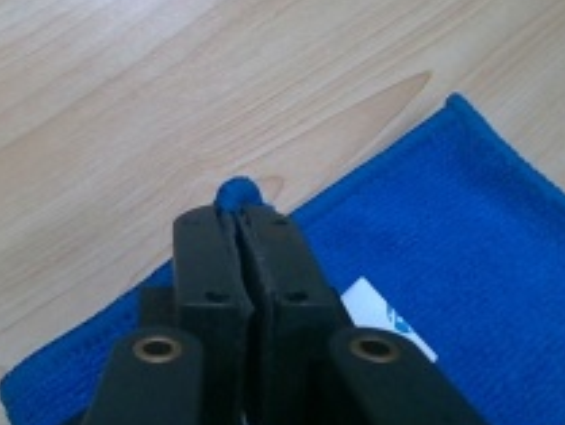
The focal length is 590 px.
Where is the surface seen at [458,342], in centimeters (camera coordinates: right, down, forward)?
(4.6, 3.5, 16.9)

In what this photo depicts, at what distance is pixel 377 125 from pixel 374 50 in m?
0.034

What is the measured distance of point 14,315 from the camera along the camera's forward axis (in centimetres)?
15.1

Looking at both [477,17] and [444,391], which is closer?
[444,391]

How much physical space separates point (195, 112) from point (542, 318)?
118 mm

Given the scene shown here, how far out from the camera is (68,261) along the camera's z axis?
0.530 feet

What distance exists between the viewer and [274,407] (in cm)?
8.1

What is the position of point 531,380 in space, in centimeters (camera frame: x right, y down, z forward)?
(6.3, 4.4, 16.7)

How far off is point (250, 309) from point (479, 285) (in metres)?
0.114

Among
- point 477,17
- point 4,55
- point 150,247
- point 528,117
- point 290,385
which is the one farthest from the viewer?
point 477,17

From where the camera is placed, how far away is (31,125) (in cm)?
18.1

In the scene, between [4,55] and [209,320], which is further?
[4,55]

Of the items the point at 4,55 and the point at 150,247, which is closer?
the point at 150,247

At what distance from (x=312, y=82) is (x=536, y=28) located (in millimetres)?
92

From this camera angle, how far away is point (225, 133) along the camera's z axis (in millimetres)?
193

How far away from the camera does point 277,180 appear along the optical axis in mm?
188

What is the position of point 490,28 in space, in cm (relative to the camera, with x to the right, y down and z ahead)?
(7.5, -6.8, 23.7)

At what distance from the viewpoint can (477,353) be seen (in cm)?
16.8

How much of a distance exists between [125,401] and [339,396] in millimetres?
25

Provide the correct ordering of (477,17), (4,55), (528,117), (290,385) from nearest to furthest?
(290,385)
(4,55)
(528,117)
(477,17)

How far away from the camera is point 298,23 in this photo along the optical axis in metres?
0.223

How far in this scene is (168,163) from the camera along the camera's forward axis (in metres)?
0.183

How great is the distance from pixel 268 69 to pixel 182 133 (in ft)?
0.137
